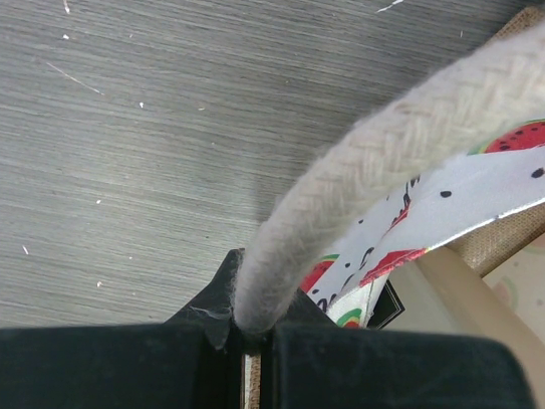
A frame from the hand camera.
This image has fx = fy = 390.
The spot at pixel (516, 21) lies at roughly 22.6 cm from the camera.
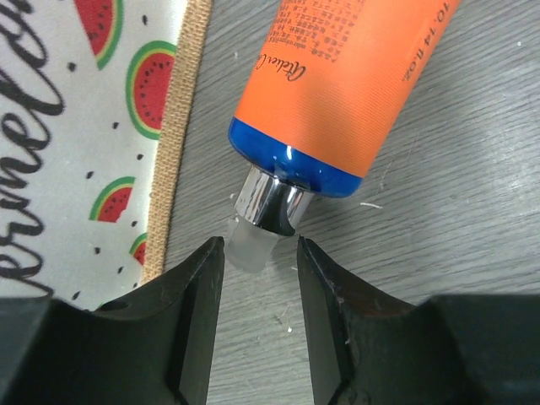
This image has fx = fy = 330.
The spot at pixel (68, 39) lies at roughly 11.5 cm from the camera.
